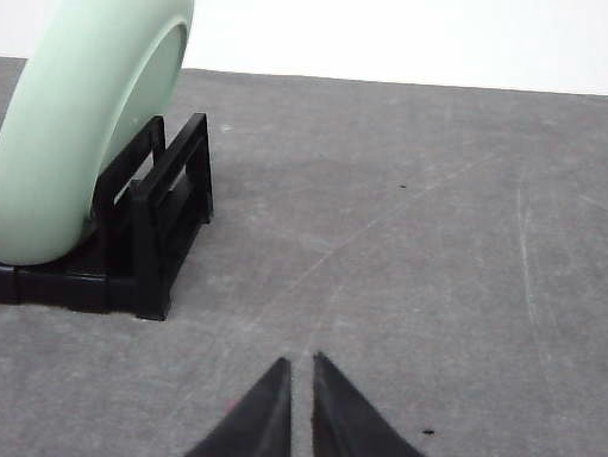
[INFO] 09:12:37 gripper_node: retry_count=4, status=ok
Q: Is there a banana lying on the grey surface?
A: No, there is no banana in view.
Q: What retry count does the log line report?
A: 4 retries
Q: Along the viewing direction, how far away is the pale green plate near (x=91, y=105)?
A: 8.7 inches
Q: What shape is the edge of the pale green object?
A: Its edge is curved and rounded.
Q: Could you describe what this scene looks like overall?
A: A pale green dish-like object leans in a black rack at the left side of a grey, scuffed surface. The rest of the surface is mostly bare, with a plain white background behind it. Two dark gripper fingers poke in at the bottom of the view.
